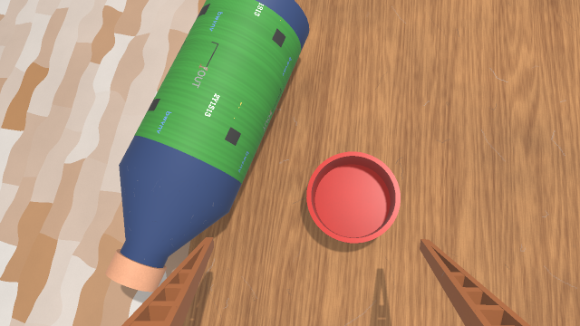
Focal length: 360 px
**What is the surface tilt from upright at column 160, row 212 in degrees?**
52

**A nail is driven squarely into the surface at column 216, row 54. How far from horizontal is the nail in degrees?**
83

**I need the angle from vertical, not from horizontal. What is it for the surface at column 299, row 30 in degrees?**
14

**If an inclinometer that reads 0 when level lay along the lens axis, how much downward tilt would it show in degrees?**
72

